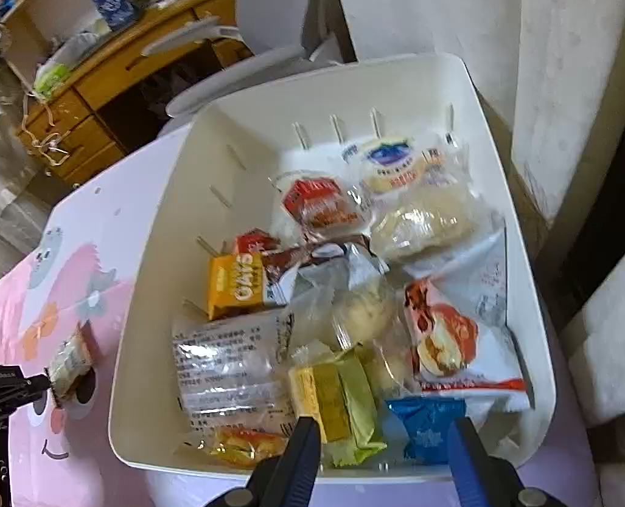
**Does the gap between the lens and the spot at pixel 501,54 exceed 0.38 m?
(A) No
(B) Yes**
(A) No

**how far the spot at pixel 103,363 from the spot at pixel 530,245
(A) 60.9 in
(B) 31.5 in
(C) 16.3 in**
(C) 16.3 in

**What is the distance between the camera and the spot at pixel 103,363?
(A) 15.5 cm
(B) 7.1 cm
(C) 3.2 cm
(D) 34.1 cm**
(D) 34.1 cm

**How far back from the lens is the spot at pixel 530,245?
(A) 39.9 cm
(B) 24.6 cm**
(B) 24.6 cm

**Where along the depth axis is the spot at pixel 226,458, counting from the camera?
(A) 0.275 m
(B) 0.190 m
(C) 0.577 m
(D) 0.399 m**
(B) 0.190 m

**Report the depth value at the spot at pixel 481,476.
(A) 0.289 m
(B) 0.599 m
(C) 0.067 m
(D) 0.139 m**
(C) 0.067 m

